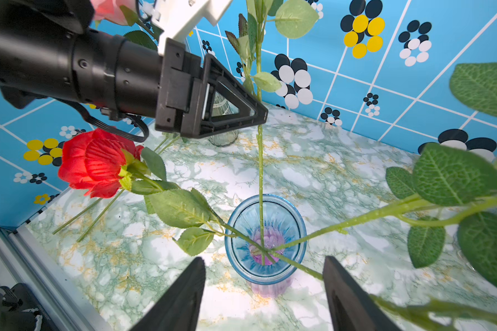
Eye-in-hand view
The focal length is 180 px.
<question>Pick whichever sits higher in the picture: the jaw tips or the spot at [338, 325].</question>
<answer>The jaw tips are higher in the picture.</answer>
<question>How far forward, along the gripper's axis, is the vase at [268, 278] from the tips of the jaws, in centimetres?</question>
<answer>6.7 cm more.</answer>
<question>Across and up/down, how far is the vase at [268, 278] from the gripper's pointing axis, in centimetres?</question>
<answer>Move the gripper 0.9 cm to the right and 11.2 cm down.</answer>
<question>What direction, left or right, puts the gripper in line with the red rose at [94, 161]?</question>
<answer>Easy: left.</answer>
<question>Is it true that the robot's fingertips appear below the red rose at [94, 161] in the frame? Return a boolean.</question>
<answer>True.</answer>
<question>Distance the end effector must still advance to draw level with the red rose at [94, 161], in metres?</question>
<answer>0.108 m along the approach axis.</answer>
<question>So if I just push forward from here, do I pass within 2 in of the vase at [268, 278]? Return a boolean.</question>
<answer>false</answer>
